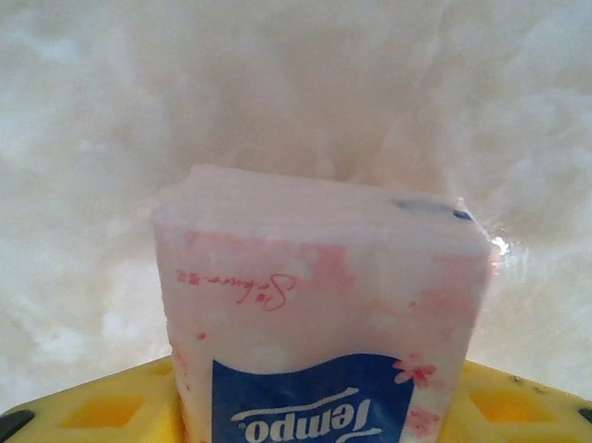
Q1. What is the direct line distance between the tissue pack near (324, 306) and the table near (286, 67)? Round it. Tell me briefly.
A1. ~6 cm

Q2. How far is point (309, 12) away from point (543, 49)? Round it. Tell me briefly.
A2. Approximately 5 cm.

Q3. depth of the table near (286, 67)
Round it. Tell me briefly.
A3. Estimated at 9 cm.

Q4. For point (590, 98) and the tissue pack near (324, 306), whose distance to the camera is larger? Tell me briefly.
A4. Point (590, 98) is deeper.

Q5. How far is point (148, 84) located from point (244, 133)? Round it. Tell me briefly.
A5. Just about 3 cm.

Q6. Along the viewing direction, how far away is point (543, 49)? Round it. Tell me briefly.
A6. It's 9 cm away.

